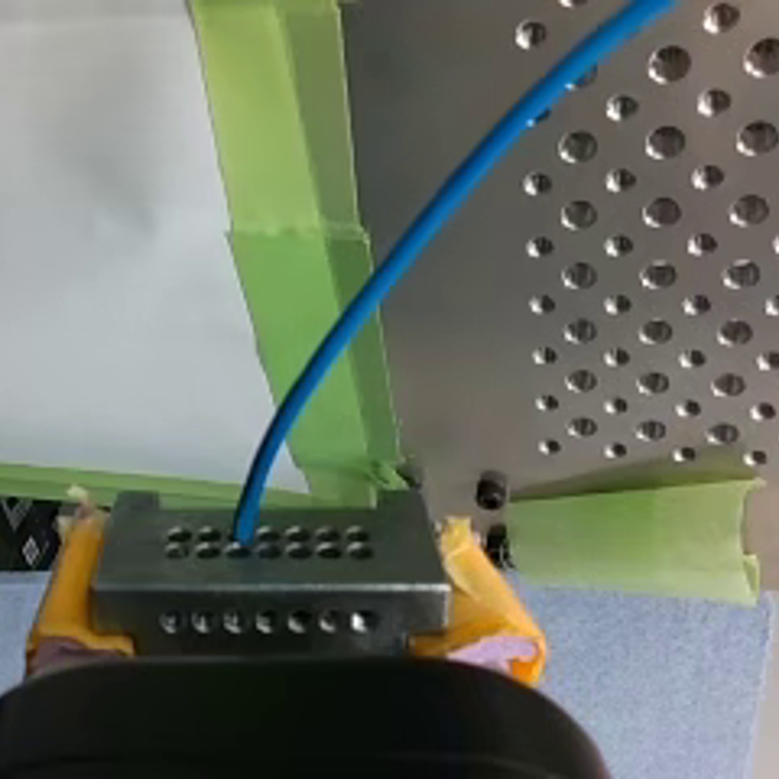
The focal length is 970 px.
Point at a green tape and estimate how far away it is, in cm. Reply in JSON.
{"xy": [650, 543], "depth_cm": 32.3}
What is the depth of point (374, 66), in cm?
24.5
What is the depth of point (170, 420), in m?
0.377
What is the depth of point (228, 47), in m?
0.252
